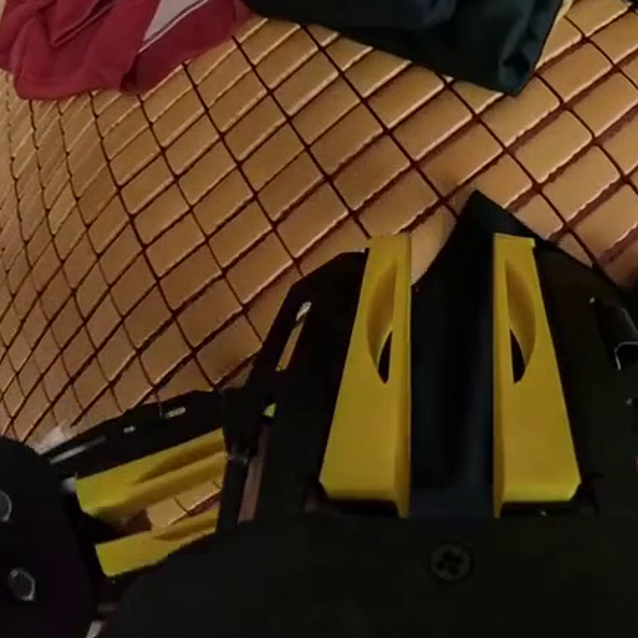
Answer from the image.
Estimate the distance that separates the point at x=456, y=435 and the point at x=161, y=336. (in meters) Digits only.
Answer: 0.175
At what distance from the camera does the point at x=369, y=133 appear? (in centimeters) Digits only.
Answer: 19.8
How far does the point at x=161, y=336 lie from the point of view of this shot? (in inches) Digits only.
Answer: 9.9
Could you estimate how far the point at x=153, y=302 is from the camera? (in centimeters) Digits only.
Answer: 25.2
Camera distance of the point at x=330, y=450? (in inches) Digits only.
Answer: 2.8
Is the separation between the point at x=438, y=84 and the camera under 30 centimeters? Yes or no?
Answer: Yes
